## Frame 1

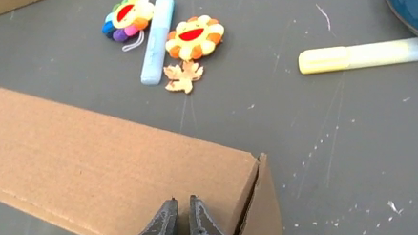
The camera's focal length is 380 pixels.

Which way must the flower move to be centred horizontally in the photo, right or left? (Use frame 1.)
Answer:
Right
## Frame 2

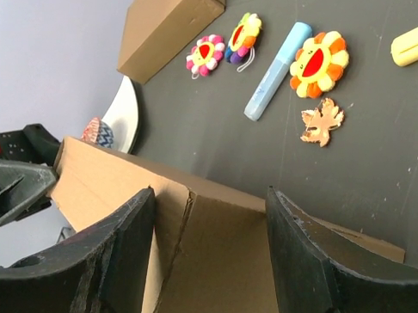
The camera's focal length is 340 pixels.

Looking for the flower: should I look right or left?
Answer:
Right
